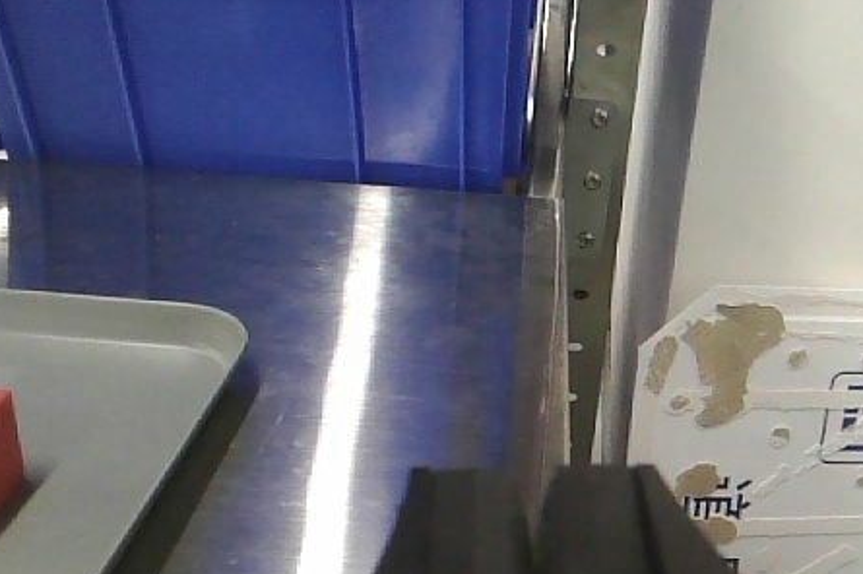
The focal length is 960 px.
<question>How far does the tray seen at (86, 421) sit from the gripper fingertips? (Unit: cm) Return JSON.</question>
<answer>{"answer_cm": 27.4}</answer>
